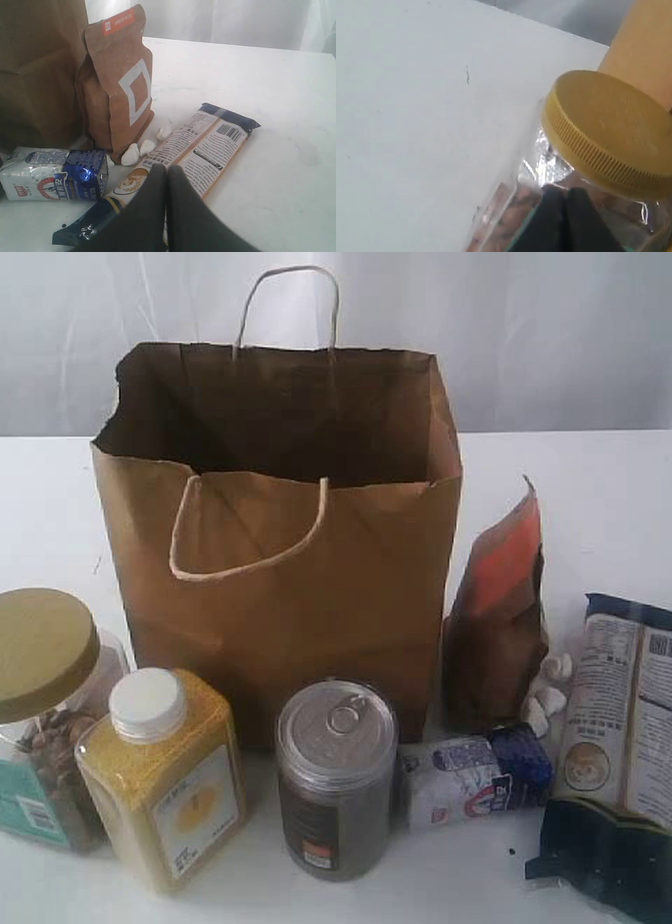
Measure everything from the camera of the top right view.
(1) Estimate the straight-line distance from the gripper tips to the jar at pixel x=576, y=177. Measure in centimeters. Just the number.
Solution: 7.6
